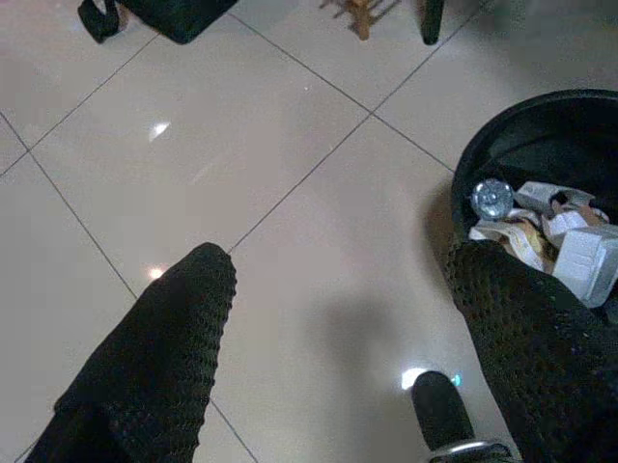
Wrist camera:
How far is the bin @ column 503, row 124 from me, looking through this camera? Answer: 42.3 cm
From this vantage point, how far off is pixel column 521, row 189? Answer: 53.2 cm
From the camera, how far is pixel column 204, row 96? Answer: 84.0 cm
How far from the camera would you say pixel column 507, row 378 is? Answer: 7.6 cm
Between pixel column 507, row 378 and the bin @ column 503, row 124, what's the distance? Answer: 41.1 cm
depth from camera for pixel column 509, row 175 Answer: 52.9 cm
